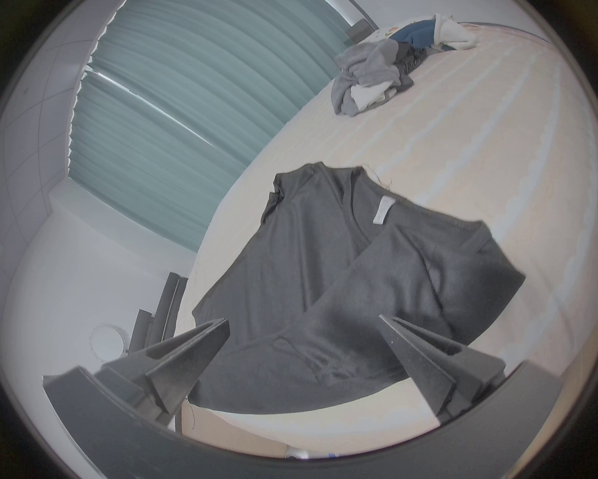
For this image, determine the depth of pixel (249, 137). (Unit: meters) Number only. 1.345
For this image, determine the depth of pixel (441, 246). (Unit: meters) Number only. 0.106
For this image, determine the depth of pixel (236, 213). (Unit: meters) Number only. 0.699
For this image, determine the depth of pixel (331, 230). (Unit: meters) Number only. 0.213
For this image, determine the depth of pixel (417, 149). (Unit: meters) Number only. 0.165
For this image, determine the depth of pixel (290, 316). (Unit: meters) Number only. 0.197
